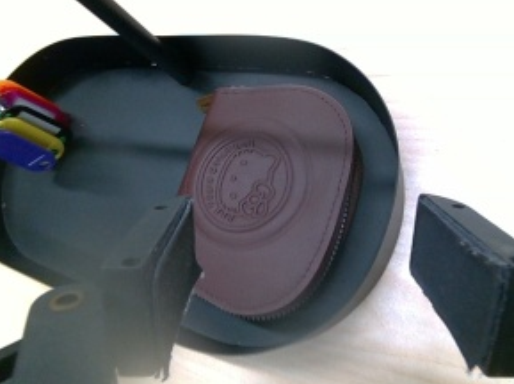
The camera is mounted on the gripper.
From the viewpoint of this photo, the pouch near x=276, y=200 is 171 mm away.
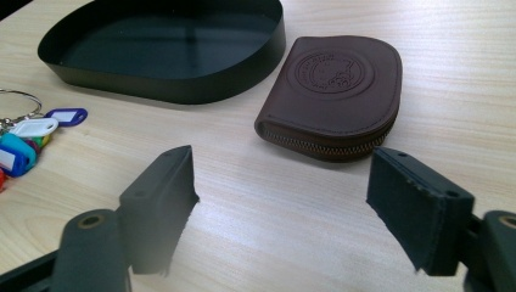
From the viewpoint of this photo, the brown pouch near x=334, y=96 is 172 mm away.
